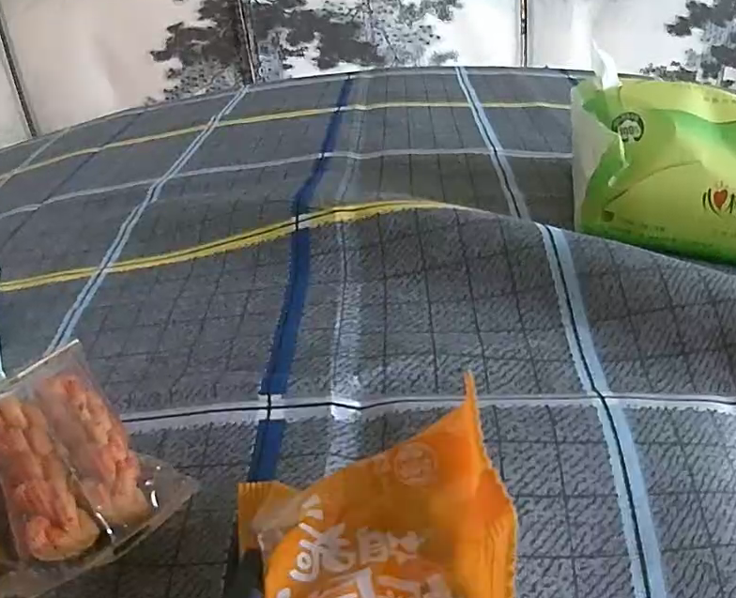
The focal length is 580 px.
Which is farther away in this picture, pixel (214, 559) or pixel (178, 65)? pixel (178, 65)
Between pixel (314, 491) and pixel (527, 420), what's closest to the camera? pixel (314, 491)
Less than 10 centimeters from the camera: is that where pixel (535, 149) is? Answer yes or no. no
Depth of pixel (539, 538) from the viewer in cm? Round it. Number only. 13
